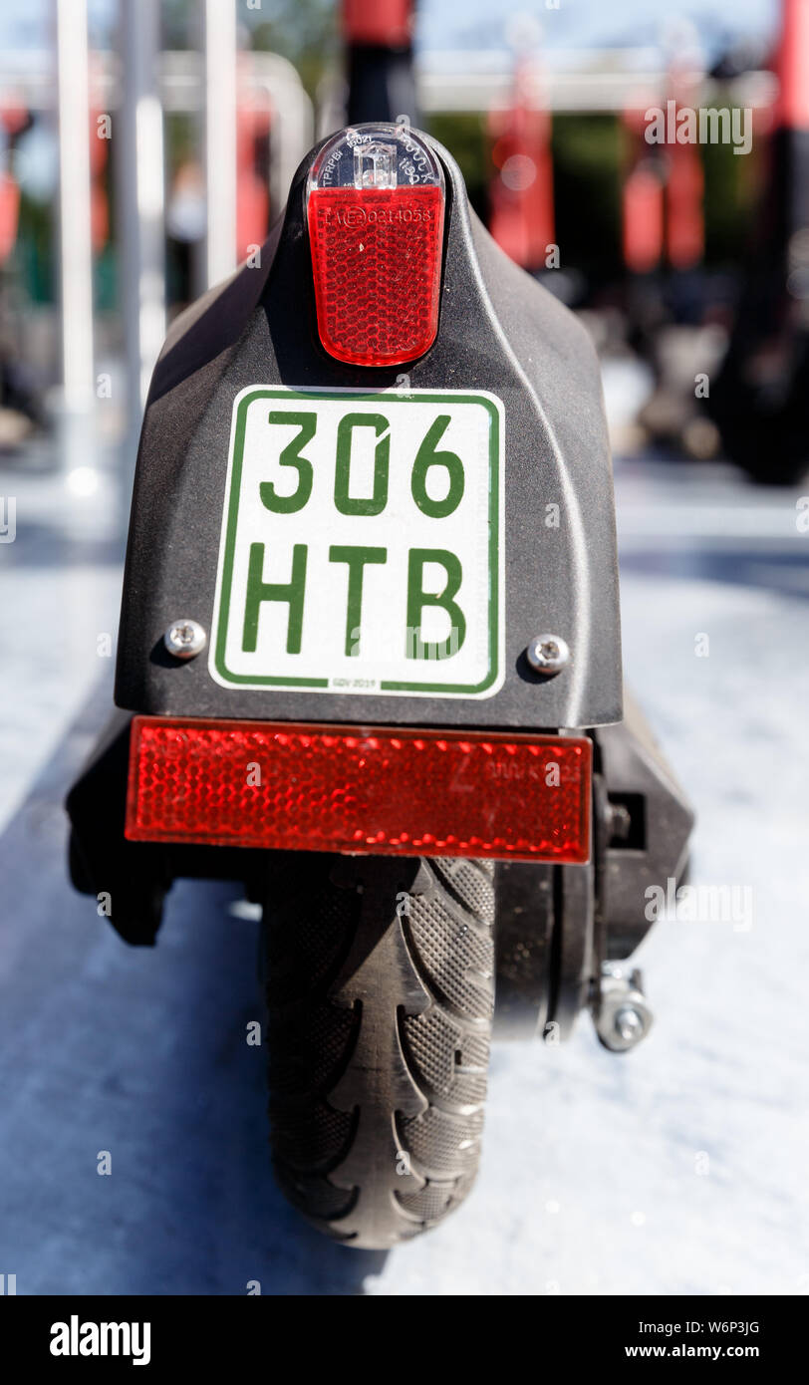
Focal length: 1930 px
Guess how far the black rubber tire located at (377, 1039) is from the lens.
The black rubber tire located at (377, 1039) appears at a camera distance of 391 millimetres.
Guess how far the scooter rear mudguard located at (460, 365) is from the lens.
The scooter rear mudguard located at (460, 365) appears at a camera distance of 378 millimetres.
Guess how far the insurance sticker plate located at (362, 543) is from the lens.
The insurance sticker plate located at (362, 543) appears at a camera distance of 371 millimetres.
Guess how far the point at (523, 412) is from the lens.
The point at (523, 412) appears at a camera distance of 378 millimetres.
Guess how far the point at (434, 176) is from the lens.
The point at (434, 176) appears at a camera distance of 376 millimetres.
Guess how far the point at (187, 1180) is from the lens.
The point at (187, 1180) appears at a camera distance of 460 millimetres.
